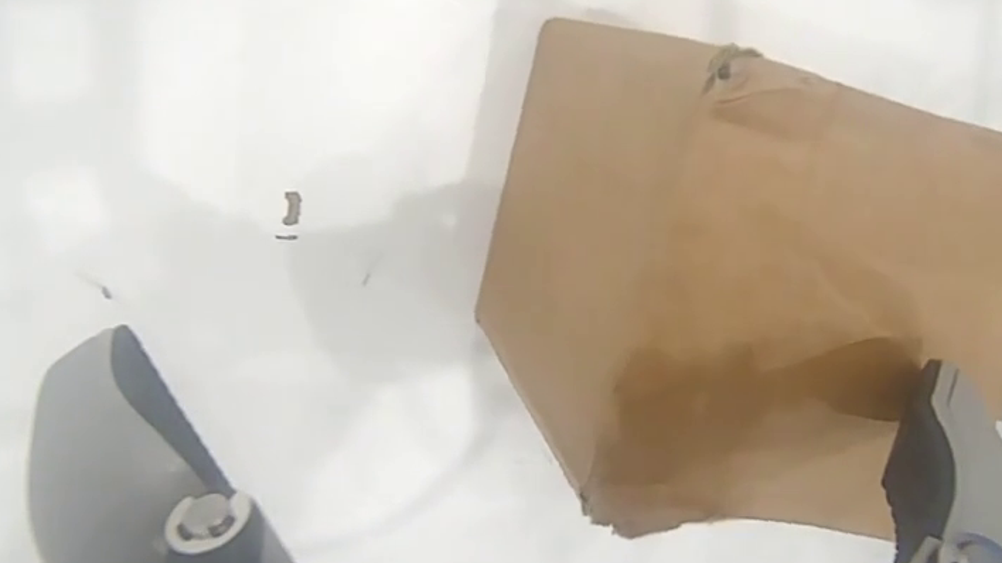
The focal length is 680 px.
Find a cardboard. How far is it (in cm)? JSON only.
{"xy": [730, 249], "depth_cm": 10.1}
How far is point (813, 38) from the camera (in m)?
0.185
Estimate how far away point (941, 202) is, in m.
0.104
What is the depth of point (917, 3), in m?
0.191
